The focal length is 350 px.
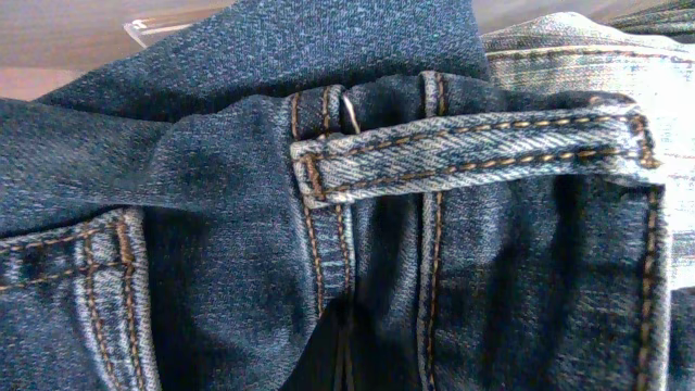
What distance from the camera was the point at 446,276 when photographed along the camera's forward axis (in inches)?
3.24

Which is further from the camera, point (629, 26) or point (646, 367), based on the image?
point (629, 26)

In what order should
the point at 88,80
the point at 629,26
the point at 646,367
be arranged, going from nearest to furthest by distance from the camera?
1. the point at 646,367
2. the point at 88,80
3. the point at 629,26

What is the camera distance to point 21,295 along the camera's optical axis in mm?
84

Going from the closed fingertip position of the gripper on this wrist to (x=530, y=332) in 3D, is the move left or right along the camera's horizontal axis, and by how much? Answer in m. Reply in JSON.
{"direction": "right", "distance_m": 0.042}

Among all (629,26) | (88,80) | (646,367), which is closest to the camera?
(646,367)

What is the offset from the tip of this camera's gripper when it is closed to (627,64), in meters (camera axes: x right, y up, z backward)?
(0.081, 0.072, -0.005)

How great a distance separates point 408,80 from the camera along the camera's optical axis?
0.083 m

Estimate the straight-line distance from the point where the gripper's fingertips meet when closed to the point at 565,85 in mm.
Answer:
92

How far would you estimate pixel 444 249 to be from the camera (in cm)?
8.1

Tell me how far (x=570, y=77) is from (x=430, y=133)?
5.8 cm

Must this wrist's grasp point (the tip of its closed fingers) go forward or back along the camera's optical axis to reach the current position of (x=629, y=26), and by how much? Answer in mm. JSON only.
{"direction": "forward", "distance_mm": 32}

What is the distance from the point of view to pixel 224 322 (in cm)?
8.9

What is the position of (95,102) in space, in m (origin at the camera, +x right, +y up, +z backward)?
(-0.068, 0.025, -0.094)

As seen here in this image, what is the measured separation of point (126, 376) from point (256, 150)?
0.220 ft

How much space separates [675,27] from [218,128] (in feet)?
0.507

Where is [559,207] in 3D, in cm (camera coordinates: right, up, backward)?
(4.7, -0.3, -7.7)

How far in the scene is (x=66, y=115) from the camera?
0.086 metres

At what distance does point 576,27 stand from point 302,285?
10.8cm

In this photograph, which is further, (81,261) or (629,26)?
(629,26)

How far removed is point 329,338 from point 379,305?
0.059ft

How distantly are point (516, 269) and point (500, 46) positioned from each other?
6.7 cm

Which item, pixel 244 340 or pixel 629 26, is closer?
pixel 244 340

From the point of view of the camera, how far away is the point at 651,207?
0.068 meters

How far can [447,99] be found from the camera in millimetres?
79

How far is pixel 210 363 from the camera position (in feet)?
0.304

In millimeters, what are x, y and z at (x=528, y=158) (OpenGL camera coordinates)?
(37, 8, -72)
